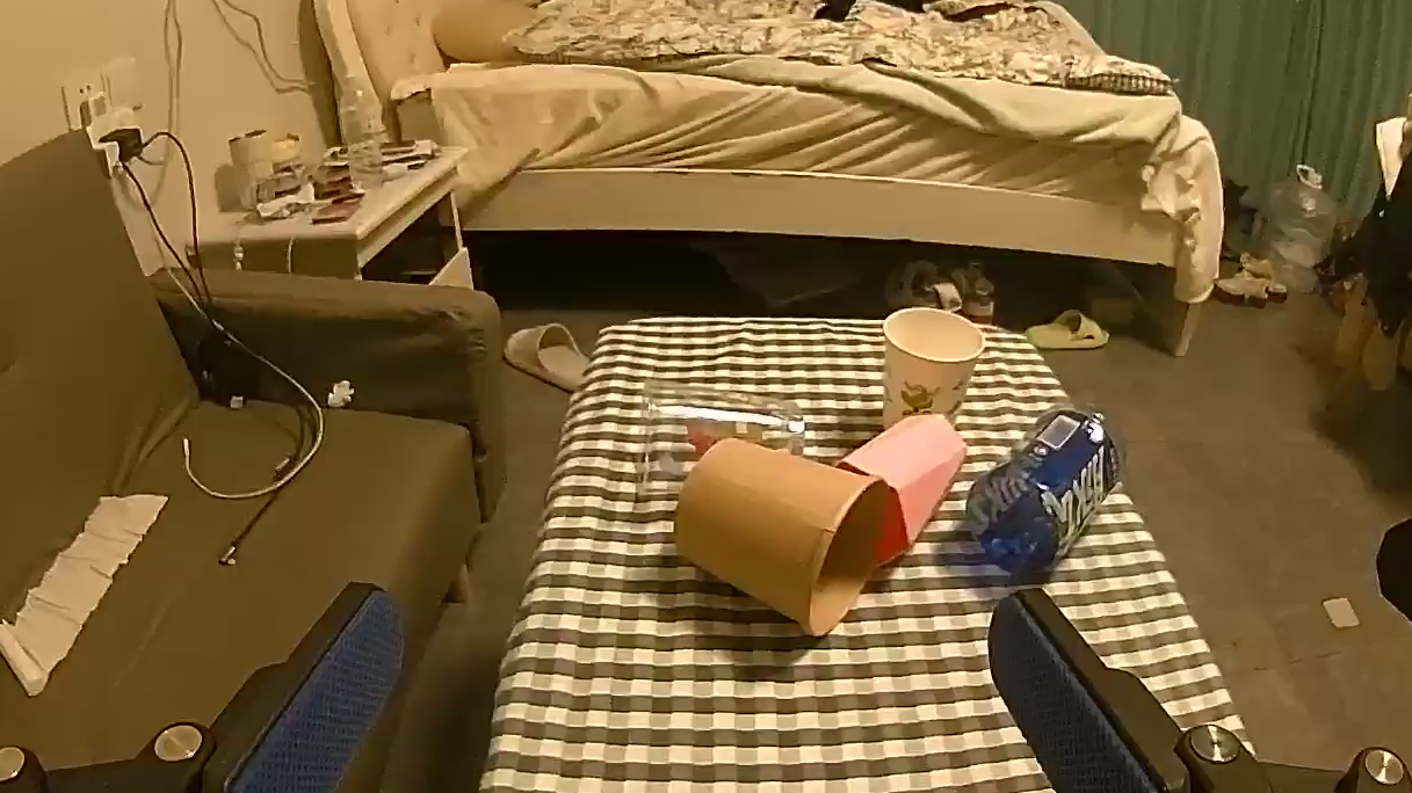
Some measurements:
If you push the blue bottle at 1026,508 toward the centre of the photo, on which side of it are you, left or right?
right
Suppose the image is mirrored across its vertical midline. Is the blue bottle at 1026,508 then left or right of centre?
left
